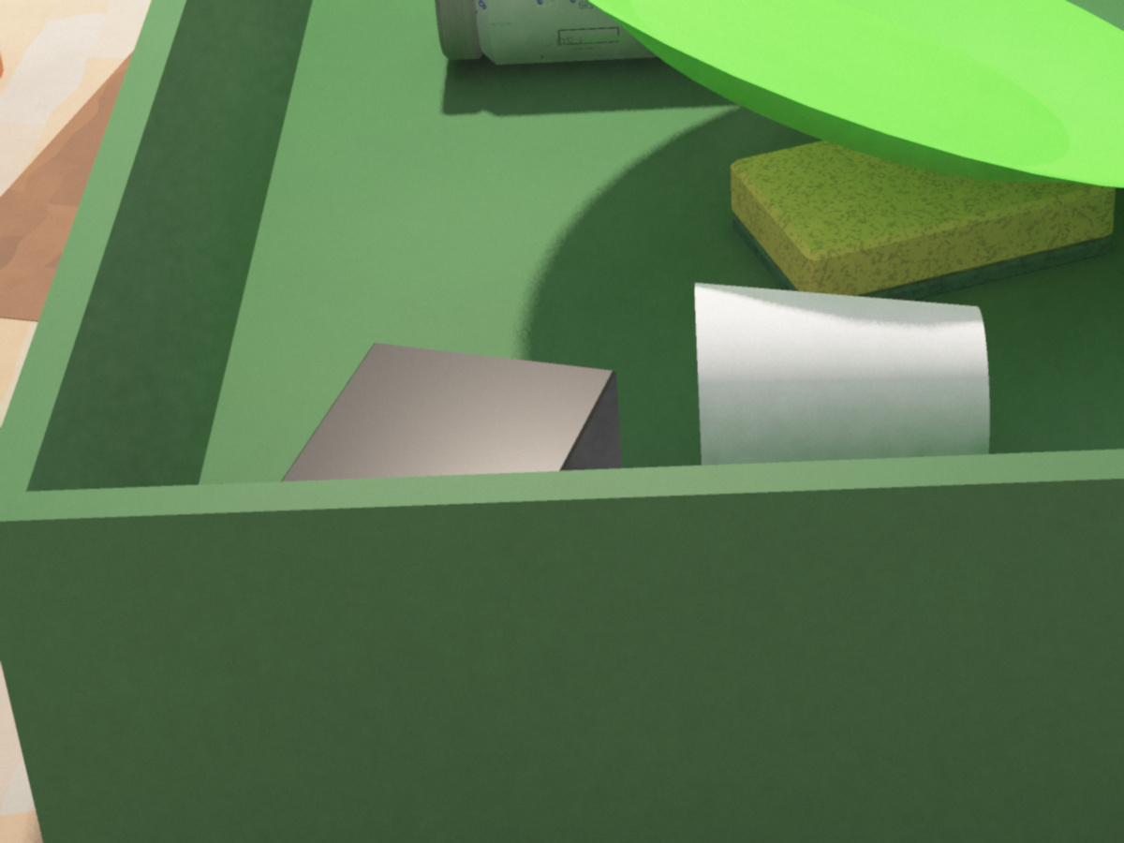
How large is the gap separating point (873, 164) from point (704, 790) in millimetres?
317

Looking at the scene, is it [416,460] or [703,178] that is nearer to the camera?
[416,460]

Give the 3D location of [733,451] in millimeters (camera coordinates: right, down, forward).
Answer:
(48, 8, 733)

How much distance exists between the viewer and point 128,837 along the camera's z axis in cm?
64.5

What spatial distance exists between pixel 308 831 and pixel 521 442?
115mm

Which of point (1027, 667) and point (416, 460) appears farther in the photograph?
point (416, 460)

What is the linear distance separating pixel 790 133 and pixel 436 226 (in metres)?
0.138

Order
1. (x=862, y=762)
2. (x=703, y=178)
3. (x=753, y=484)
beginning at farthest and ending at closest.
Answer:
(x=703, y=178) > (x=862, y=762) > (x=753, y=484)

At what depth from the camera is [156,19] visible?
0.804 meters

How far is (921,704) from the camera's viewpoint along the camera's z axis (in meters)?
0.616

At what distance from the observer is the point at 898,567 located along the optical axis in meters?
0.593

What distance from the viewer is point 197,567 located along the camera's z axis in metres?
0.598

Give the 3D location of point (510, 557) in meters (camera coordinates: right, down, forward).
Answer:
(-0.012, 0.031, 0.594)

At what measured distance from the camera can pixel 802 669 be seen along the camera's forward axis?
61.0cm

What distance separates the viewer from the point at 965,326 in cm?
74.2

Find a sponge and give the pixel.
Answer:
[906,224]

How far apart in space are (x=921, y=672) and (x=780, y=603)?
0.127ft

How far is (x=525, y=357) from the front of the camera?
0.851m
